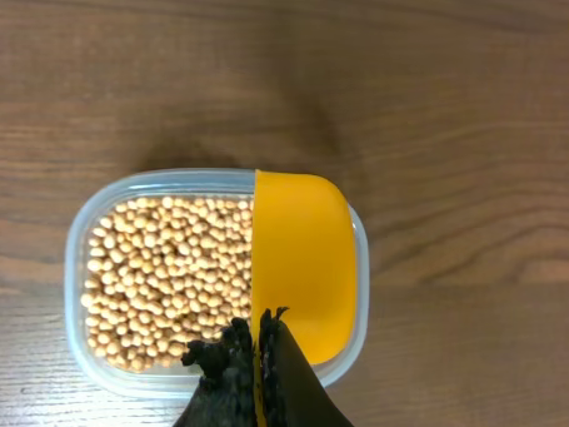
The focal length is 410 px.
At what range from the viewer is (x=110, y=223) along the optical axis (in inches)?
8.28

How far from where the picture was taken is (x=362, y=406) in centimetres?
30.7

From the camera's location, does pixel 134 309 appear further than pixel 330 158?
No

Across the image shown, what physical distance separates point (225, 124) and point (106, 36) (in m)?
0.101

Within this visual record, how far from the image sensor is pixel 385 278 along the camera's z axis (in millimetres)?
310

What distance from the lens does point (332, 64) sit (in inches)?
11.82

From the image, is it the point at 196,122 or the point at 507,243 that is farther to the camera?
the point at 507,243

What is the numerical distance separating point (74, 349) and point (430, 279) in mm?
249

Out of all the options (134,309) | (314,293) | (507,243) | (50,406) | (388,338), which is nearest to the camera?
(314,293)

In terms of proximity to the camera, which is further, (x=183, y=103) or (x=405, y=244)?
(x=405, y=244)

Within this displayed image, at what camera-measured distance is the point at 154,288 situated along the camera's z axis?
0.220m

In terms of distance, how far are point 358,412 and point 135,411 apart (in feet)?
0.529

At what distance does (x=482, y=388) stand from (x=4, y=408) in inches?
13.71

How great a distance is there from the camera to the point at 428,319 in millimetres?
318

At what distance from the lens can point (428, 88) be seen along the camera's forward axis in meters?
0.318

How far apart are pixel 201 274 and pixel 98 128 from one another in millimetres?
126

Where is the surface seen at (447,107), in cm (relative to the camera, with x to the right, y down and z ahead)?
(12.3, -8.1, 32.1)

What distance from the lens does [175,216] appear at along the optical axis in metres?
0.226

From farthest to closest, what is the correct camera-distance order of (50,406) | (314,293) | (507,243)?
(507,243) → (50,406) → (314,293)

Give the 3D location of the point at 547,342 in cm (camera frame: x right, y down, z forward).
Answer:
(20.6, 10.1, 34.0)

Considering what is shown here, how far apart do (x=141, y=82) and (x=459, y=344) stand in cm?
30.5

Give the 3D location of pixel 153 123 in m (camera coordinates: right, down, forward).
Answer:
(-0.091, -0.063, 0.273)

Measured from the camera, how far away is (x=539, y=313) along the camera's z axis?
0.339 meters
